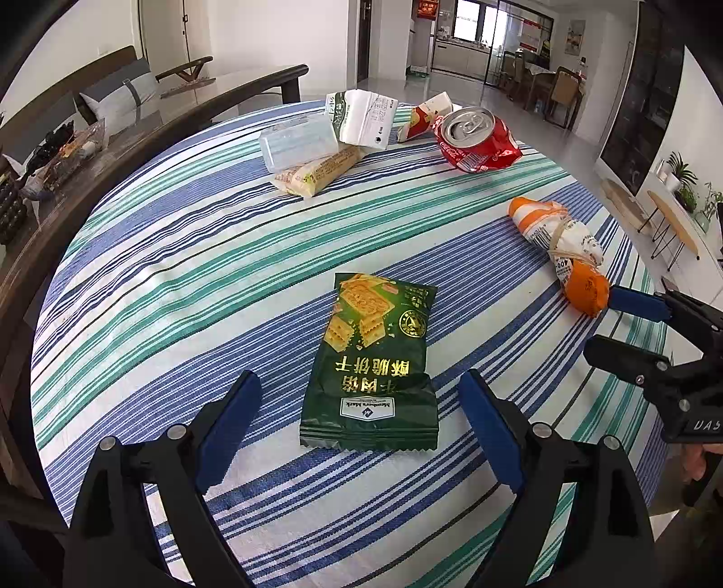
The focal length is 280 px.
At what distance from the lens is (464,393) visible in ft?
0.350

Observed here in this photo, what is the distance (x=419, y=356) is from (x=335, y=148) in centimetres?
17.2

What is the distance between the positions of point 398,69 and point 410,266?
3807mm

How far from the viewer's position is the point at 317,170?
0.621 feet

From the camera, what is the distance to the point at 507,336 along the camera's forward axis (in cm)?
13.6

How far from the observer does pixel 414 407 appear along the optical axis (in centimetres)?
10.0

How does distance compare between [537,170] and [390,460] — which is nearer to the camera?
[390,460]

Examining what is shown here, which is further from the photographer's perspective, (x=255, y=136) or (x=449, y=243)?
(x=255, y=136)

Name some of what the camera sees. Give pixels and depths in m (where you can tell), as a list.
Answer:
- crushed red can [475,140]: 0.188 m
- yellow snack wrapper [316,172]: 0.190 m
- green cracker packet [373,362]: 0.109 m
- clear plastic box [298,145]

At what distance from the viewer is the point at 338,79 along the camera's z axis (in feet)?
6.018

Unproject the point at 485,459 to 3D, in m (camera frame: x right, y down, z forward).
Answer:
(0.055, 0.069, 0.099)

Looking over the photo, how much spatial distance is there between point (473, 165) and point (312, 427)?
246 millimetres

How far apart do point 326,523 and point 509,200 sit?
0.894 ft

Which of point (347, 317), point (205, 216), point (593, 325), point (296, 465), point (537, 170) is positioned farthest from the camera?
point (537, 170)

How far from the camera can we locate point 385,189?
21.0 centimetres

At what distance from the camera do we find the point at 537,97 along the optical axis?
8.017 ft

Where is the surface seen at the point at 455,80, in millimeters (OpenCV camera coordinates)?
(1515, -3582, 3188)

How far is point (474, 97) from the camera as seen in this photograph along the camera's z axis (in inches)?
100.15
